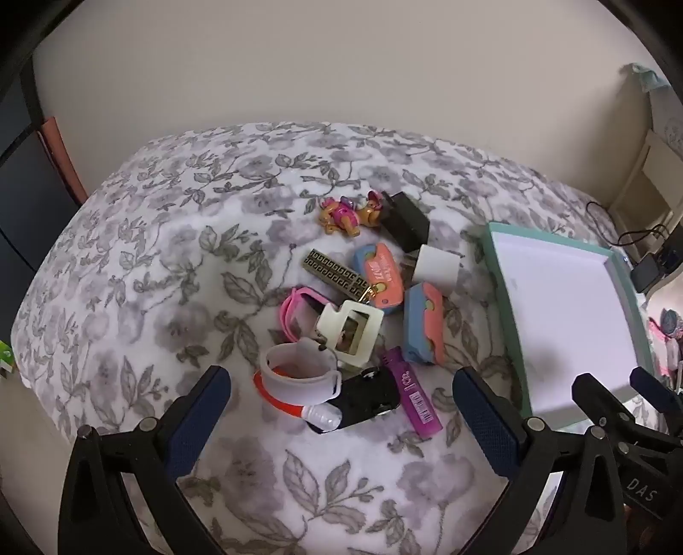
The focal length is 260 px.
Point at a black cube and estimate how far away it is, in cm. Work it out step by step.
Position in the image: (404, 220)
Edges: (383, 198), (424, 244)
Apparent span = √((424 - 383)² + (244 - 198)²) = 62 px
Real span ≈ 6.3 cm
Distance from the camera = focal length · real span / apparent span = 260 · 6.3 / 62 = 26.4 cm
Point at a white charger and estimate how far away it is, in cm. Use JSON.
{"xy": [437, 264], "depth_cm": 23.4}
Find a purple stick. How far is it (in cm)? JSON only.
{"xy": [412, 393], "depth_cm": 18.7}
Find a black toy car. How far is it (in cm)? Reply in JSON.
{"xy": [368, 397], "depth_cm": 17.0}
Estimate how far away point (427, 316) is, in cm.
20.5
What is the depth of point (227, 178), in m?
0.361
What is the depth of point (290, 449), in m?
0.174
